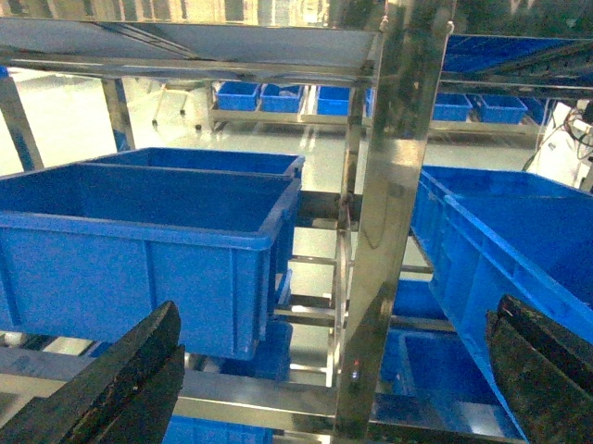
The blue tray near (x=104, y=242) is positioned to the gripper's left.
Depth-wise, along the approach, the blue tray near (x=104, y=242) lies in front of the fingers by 28.4 cm.
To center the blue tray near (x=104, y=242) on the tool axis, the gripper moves 23.4 cm to the left and 15.8 cm down.
